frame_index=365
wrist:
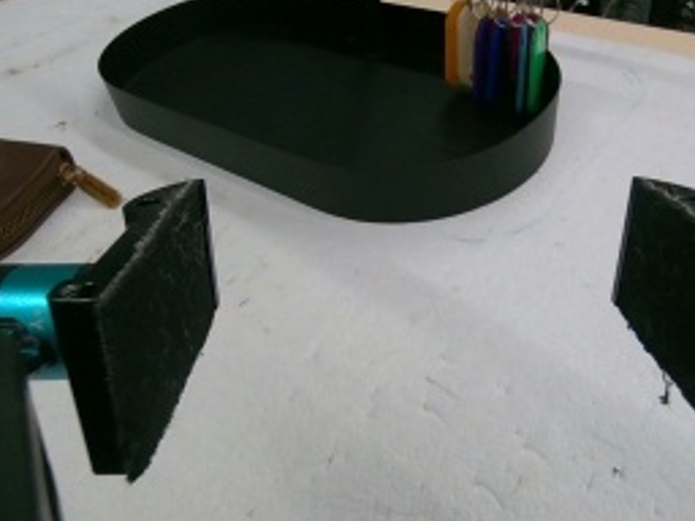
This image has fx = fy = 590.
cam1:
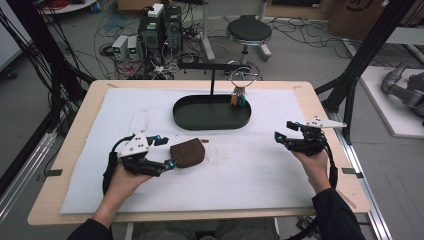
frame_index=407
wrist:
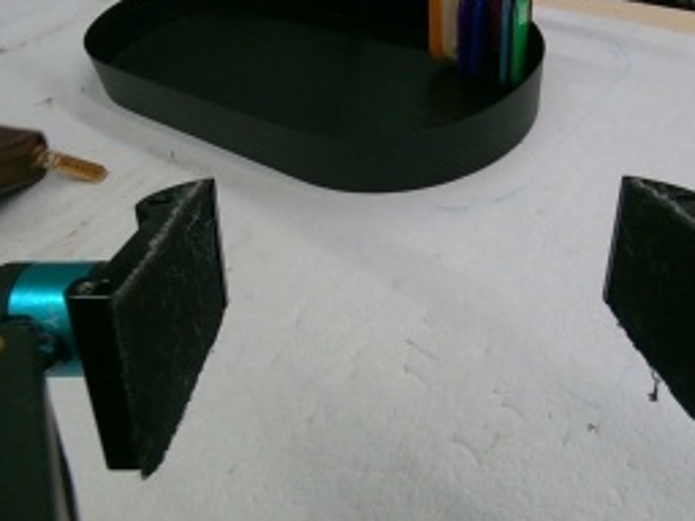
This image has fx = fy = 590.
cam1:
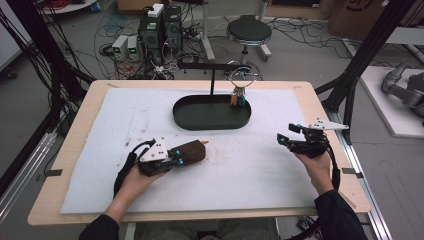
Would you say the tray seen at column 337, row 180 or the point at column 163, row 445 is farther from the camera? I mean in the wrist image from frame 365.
The tray seen at column 337, row 180.
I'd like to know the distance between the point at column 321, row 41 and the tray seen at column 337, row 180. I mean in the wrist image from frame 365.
19.5 centimeters.
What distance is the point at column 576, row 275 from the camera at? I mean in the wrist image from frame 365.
22.6 centimeters.
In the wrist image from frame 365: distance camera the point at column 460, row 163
24.1 centimeters.
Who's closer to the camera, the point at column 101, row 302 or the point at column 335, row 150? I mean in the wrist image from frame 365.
The point at column 101, row 302.
